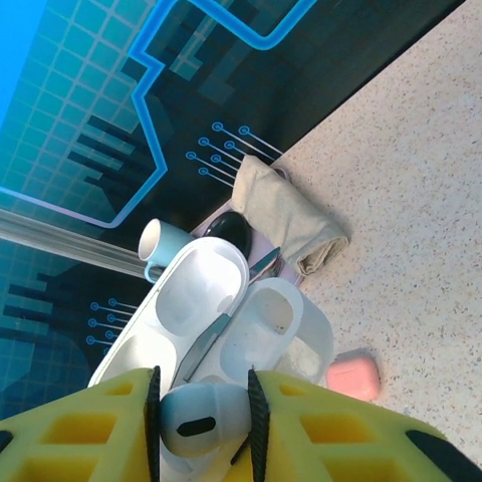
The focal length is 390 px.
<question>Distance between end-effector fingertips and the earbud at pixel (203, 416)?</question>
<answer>0.010 meters</answer>
